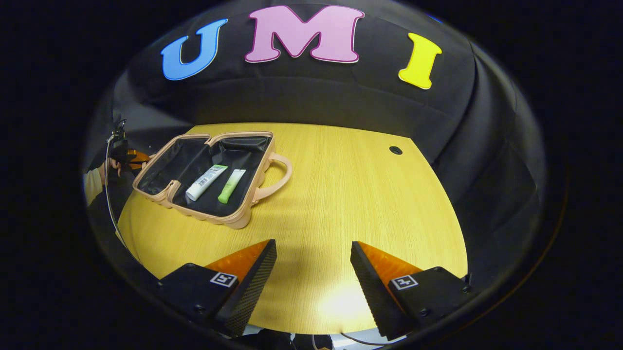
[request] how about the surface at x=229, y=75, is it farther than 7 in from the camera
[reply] yes
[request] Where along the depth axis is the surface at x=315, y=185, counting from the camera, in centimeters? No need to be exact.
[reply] 41 cm
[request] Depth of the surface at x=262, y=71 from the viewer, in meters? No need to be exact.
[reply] 0.38 m
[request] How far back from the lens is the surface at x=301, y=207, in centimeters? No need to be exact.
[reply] 36 cm
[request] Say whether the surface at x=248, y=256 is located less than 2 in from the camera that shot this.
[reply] no
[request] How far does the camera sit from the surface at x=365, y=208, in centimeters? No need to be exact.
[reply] 37 cm
